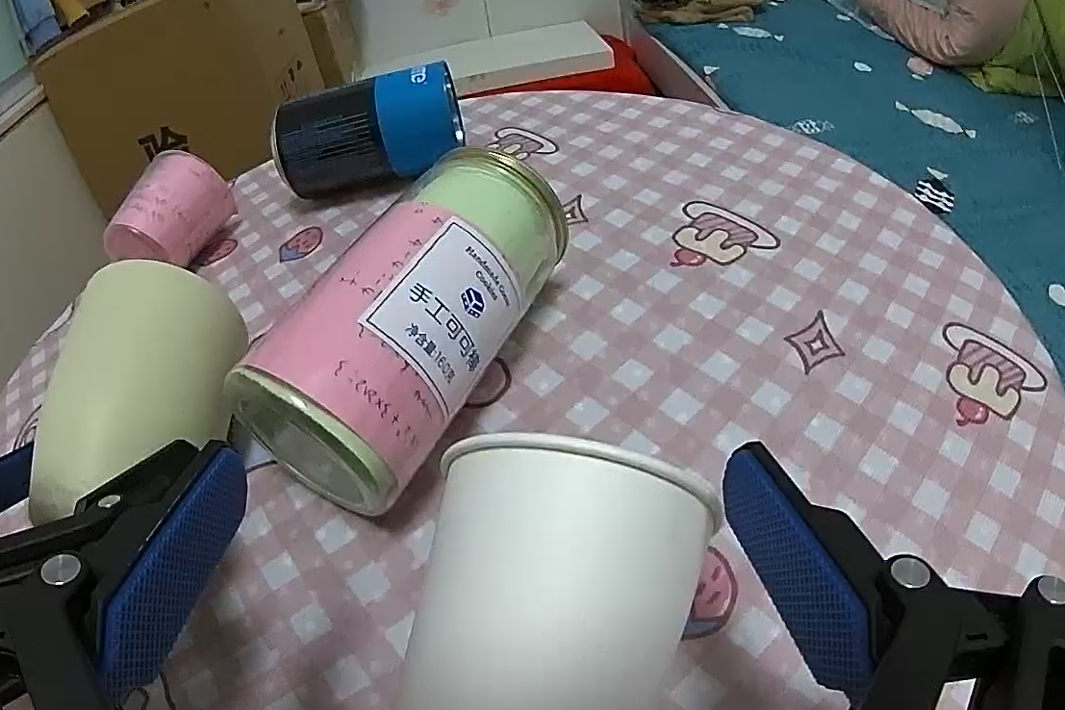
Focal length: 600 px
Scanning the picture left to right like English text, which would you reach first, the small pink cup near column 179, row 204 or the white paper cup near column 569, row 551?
The small pink cup.

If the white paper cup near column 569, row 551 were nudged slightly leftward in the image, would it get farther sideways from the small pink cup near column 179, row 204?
No.

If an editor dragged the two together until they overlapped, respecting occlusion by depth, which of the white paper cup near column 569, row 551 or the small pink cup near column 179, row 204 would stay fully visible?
The white paper cup.

